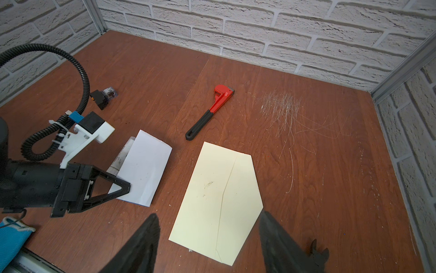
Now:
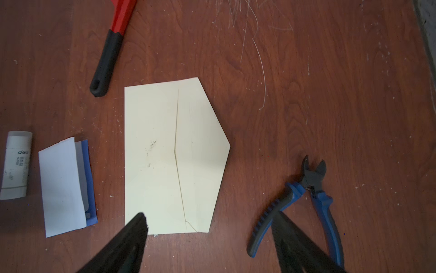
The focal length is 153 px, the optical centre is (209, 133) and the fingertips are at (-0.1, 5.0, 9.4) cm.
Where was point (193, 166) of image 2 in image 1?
[233, 211]
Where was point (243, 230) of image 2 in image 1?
out of view
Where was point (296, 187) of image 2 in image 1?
[305, 258]
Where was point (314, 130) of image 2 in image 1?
[323, 224]
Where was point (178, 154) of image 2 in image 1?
[224, 197]
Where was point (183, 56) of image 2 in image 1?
[244, 140]
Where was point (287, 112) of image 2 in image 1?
[305, 203]
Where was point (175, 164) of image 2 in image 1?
[221, 203]
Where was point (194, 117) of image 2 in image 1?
[242, 178]
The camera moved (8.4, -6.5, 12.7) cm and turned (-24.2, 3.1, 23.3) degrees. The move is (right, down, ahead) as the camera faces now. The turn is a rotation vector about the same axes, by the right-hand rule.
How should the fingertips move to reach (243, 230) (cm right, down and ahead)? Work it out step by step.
Match in image 1: out of view, so can't triangulate
Depth ≈ 21.7 cm
Right of the camera ≈ 4.9 cm
Down from the camera ≈ 13.0 cm
From the fingertips = (right, down, depth) - fingertips = (4.9, 13.0, 21.7) - (-0.1, 5.0, 9.4) = (5.0, 8.0, 12.3) cm
Would the fingertips close on that exact spot? no
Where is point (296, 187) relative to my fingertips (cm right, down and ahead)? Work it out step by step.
Match in image 1: (305, 258)
Lens distortion: small, but non-square pixels can throw off triangulation
Depth ≈ 20.0 cm
Right of the camera ≈ 11.4 cm
Down from the camera ≈ 6.7 cm
From the fingertips = (right, down, depth) - fingertips = (11.4, 6.7, 20.0) - (-0.1, 5.0, 9.4) = (11.5, 1.7, 10.6) cm
Would the fingertips close on that exact spot? no
